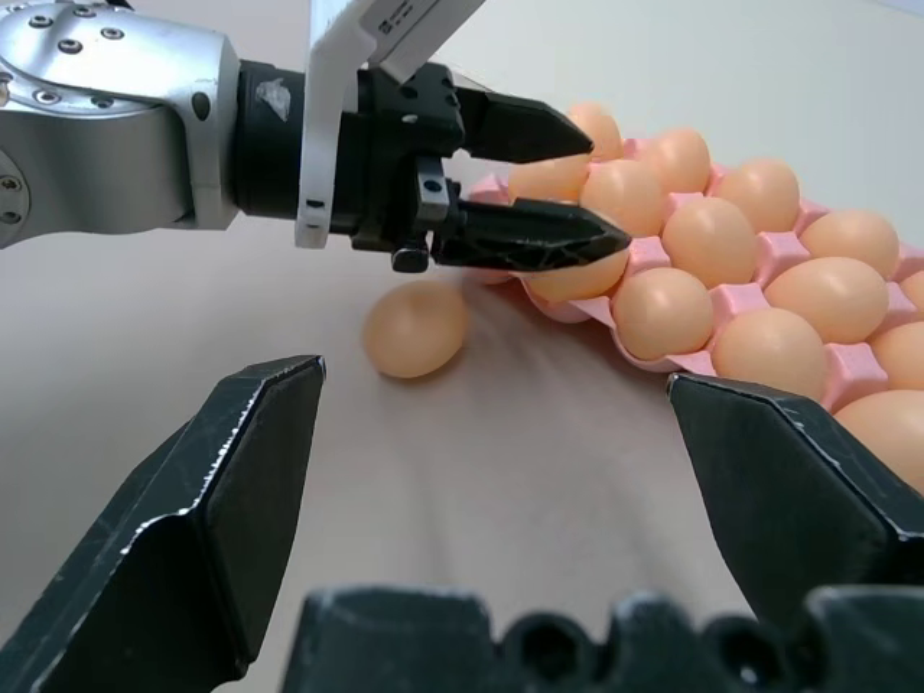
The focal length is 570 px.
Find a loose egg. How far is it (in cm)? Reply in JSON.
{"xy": [416, 328], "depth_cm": 24.2}
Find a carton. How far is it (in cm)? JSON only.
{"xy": [835, 361], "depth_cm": 22.9}
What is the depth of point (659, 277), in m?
0.237
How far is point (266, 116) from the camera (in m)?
0.183
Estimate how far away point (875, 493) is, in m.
0.062
